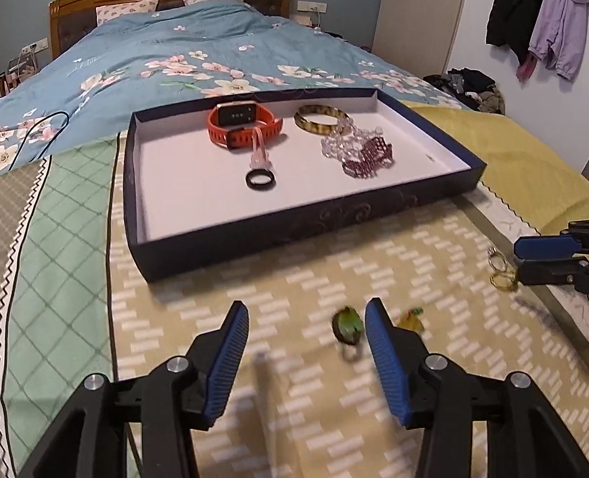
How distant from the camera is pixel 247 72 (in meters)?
0.71

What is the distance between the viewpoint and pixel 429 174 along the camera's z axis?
26.6 cm

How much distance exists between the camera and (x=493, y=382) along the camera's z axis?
0.07 metres

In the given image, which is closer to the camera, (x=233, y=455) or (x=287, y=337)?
(x=233, y=455)

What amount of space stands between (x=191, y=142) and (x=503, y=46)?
1924 mm

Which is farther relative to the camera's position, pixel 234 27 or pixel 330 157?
pixel 234 27

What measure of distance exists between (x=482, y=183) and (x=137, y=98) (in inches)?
22.06

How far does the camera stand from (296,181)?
0.23m

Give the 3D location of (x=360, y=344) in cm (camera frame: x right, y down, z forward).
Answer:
(3.4, 5.5, 14.5)

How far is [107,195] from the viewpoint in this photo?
0.20 meters

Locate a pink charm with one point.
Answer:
(259, 154)

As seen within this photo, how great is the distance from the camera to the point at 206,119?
28.1 cm

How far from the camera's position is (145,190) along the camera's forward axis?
0.693 ft

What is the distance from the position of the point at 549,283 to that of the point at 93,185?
35.9cm

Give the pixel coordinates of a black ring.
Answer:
[260,180]

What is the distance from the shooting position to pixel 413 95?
0.72 m

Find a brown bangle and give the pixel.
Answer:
(321, 118)

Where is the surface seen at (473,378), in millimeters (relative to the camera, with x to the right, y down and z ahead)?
(53, 42, 70)

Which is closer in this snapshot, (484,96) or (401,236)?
(401,236)

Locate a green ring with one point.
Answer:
[347, 325]

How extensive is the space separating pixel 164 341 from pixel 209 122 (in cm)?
20.0

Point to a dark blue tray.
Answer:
(304, 228)

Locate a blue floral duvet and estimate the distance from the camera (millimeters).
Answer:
[188, 60], 679 millimeters
